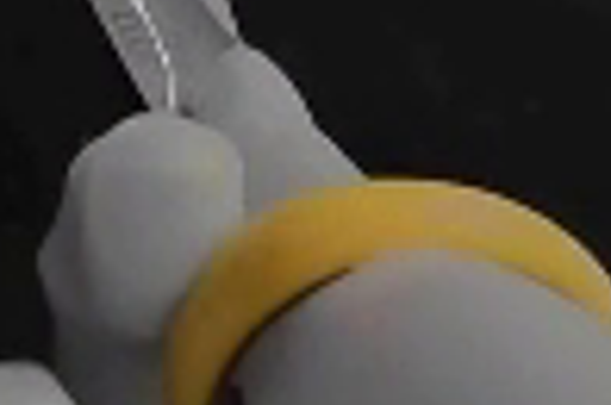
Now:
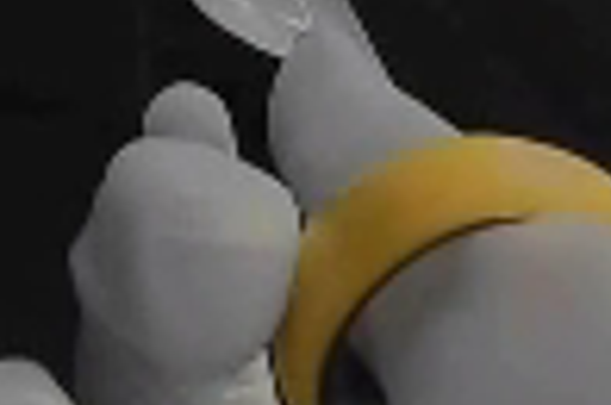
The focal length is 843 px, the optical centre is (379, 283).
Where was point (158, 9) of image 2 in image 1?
hidden
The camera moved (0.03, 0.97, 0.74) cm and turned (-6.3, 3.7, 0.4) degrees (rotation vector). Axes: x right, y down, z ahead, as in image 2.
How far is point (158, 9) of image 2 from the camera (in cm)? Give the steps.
Match in image 1: hidden, so can't triangulate
Depth by eye ≈ 67.9 cm
